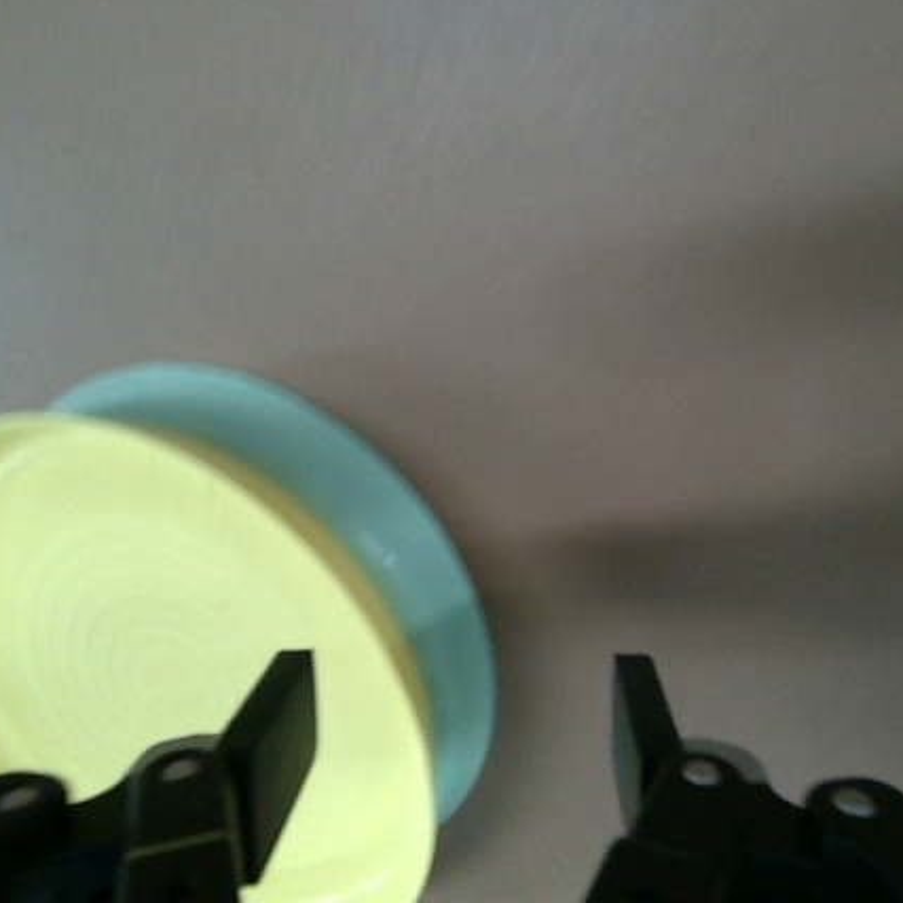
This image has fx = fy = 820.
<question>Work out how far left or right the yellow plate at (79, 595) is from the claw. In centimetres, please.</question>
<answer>About 12.6cm left, I think.</answer>
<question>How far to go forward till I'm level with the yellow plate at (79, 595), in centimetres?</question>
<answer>8.9cm along the approach axis.</answer>
